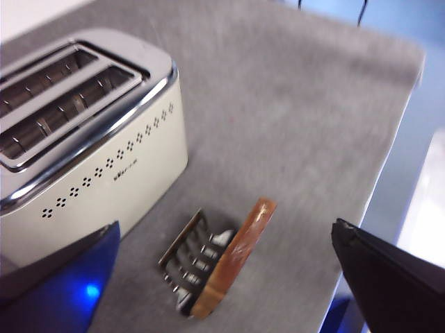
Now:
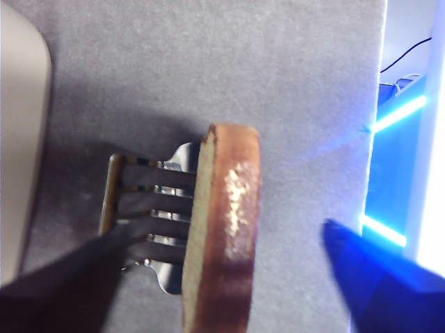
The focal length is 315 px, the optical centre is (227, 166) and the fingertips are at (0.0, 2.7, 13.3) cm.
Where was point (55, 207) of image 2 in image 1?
[143, 233]
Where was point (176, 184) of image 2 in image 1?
[215, 249]
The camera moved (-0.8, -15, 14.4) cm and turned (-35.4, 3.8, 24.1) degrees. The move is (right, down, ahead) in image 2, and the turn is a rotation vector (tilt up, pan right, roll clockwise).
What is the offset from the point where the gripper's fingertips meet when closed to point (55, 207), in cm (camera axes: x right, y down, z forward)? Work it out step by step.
Match in image 1: (143, 233)
Lens distortion: small
Without the rotation = (143, 233) rotated by (35.4, -3.8, -24.1) degrees = (111, 72)
Disparity in y = 72 − 207 = -135 px
Pixels from centre = 72 − 166 = -94 px
Depth = (focal length × move down − pixels from centre × move ahead) ÷ disparity = (315 × (-15) − (-94) × 14.4) ÷ (-135) = (-4725 − (-1353.6)) ÷ (-135) = -3371.4 ÷ (-135) = 25.0 cm
Right of the camera ≈ -13.5 cm
Down from the camera ≈ 3.2 cm
From the fingertips = (right, down, depth) − fingertips = (-13.5, 3.2, 25.0) − (0.0, 2.7, 13.3) = (-13.5, 0.5, 11.7) cm
Between the fingers? no
